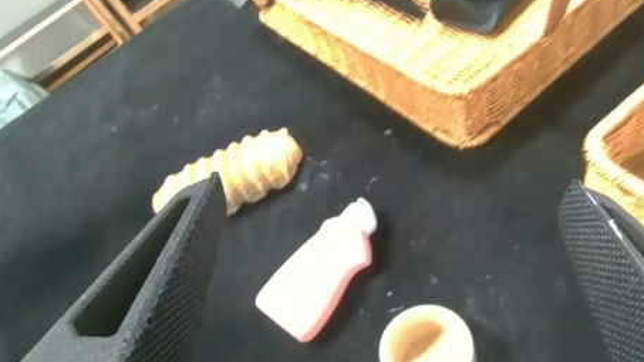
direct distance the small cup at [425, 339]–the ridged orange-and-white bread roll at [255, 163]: 0.219 m
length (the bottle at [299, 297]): 0.115 m
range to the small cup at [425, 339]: 0.311 m
